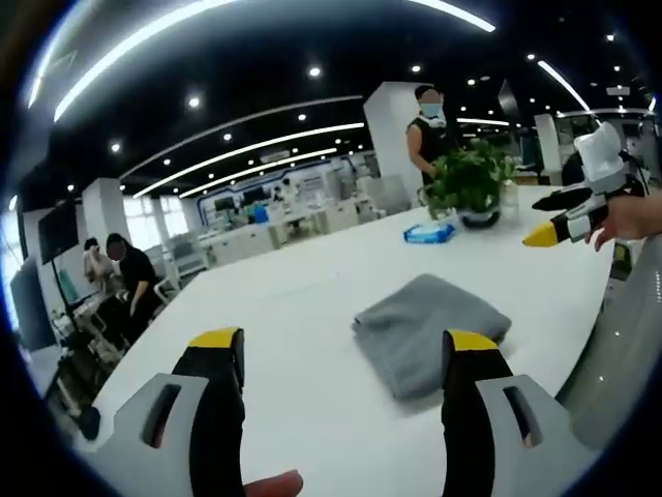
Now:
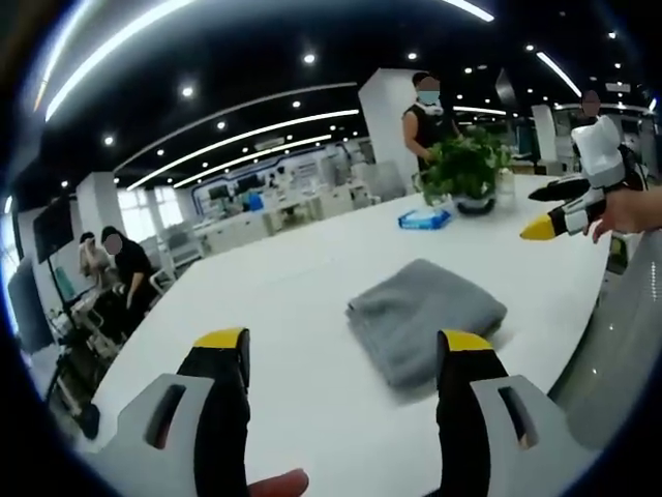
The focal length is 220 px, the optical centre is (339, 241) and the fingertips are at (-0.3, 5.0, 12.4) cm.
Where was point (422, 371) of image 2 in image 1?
[428, 383]
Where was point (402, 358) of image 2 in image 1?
[408, 372]
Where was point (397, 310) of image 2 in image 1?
[402, 324]
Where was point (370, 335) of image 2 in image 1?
[376, 350]
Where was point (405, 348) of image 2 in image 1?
[410, 361]
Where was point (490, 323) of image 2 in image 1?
[494, 336]
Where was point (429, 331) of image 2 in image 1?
[434, 345]
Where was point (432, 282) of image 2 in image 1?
[438, 296]
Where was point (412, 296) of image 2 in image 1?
[417, 311]
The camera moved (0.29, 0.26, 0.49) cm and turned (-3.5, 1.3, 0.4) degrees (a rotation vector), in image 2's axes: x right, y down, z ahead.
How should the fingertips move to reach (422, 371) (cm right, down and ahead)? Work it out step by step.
Same point in image 1: (428, 383)
Lens distortion: too large to triangulate
Estimated depth ≈ 21.0 cm
Right of the camera ≈ 9.6 cm
Down from the camera ≈ 15.0 cm
Offset = (right, down, depth) - fingertips = (9.6, 15.0, 21.0) - (-0.3, 5.0, 12.4) = (9.9, 10.0, 8.6) cm
Between the fingers? no
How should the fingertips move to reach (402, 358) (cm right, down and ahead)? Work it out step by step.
Same point in image 1: (408, 372)
Lens distortion: too large to triangulate
Estimated depth ≈ 23.7 cm
Right of the camera ≈ 7.8 cm
Down from the camera ≈ 14.5 cm
Offset = (right, down, depth) - fingertips = (7.8, 14.5, 23.7) - (-0.3, 5.0, 12.4) = (8.1, 9.5, 11.3) cm
Between the fingers? no
